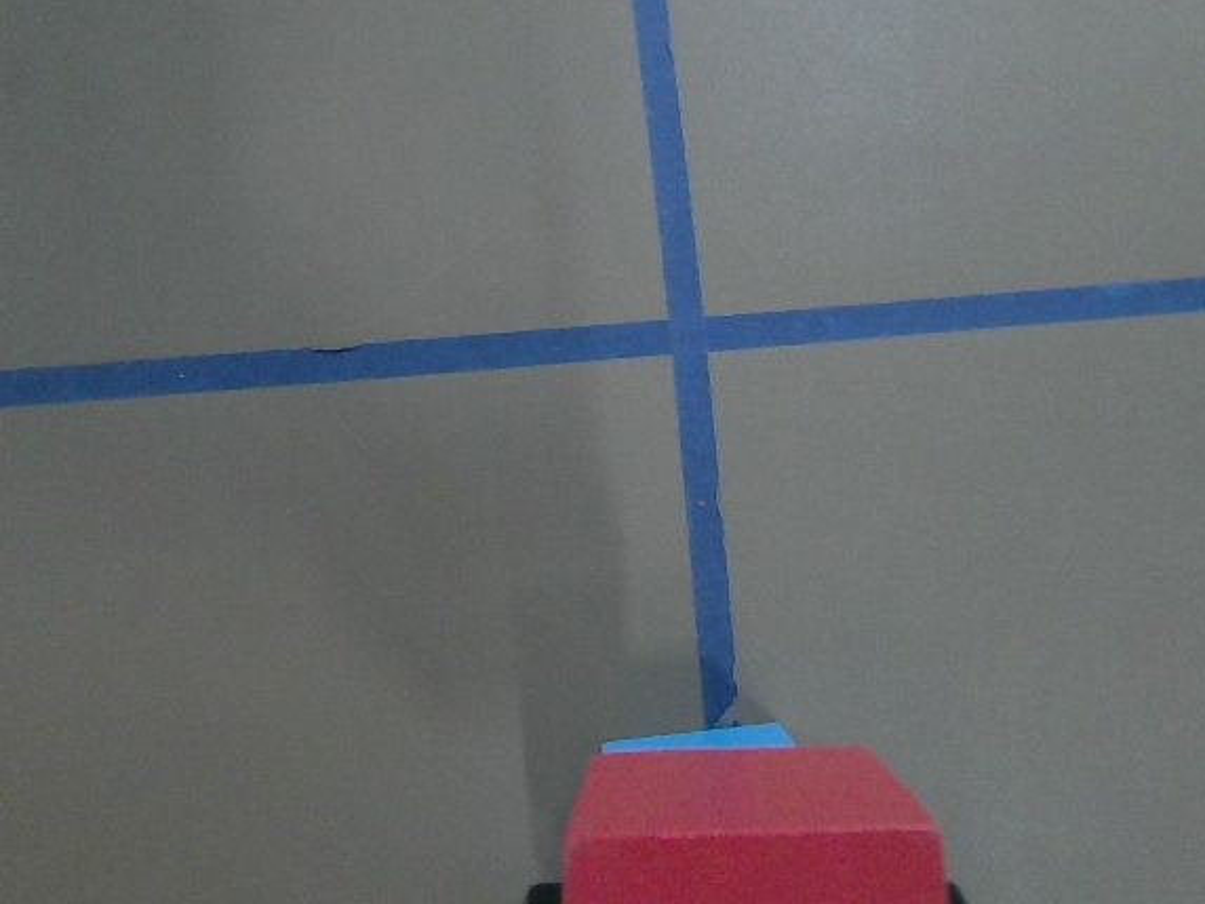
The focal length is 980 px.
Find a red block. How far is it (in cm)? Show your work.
Location: (812, 824)
Opposite edges: (569, 826), (936, 826)
Span in the image = 936 - 569 = 367 px
Physical span ≈ 5.4 cm
Distance = focal length · physical span / span in the image = 980 · 5.4 / 367 = 14.4 cm
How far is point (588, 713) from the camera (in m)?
0.261
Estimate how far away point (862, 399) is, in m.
0.274
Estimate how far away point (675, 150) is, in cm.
27.6
